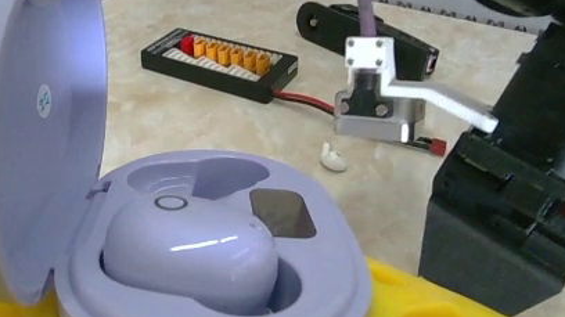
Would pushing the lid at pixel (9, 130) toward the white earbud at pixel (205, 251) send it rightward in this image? Yes.
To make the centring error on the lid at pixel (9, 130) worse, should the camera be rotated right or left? Right.
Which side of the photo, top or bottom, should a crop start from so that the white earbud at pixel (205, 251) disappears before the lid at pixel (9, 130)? Bottom.
